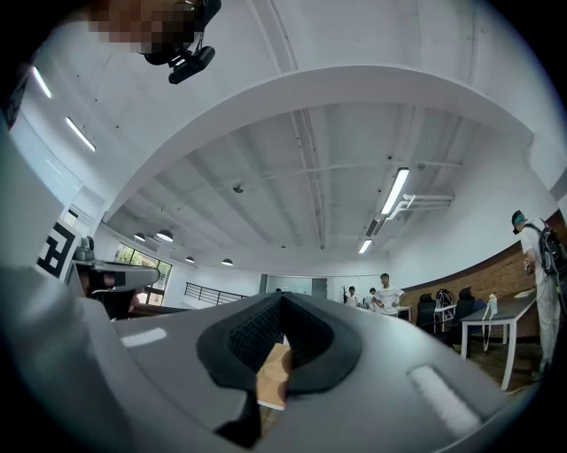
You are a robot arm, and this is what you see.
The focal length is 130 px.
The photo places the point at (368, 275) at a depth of 4.46 m.
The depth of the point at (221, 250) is 6.68 m.
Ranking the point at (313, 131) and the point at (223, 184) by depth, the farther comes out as the point at (223, 184).
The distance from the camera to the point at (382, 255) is 4.59 m.
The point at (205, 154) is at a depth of 2.26 m.
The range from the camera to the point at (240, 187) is 2.12 m.
